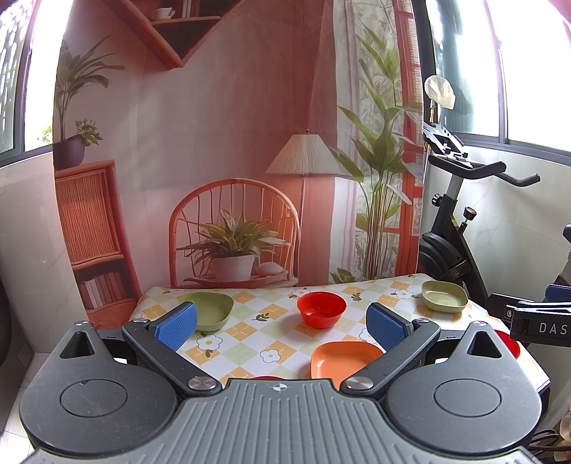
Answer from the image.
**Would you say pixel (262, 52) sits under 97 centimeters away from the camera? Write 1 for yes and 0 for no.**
1

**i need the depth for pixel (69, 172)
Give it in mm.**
Approx. 571 millimeters

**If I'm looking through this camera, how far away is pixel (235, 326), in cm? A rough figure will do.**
Approx. 62 centimeters

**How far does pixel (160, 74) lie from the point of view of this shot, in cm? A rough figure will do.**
Approx. 58 centimeters

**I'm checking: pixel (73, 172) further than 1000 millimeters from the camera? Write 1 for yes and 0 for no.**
0

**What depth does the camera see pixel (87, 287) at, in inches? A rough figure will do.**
Approx. 27 inches

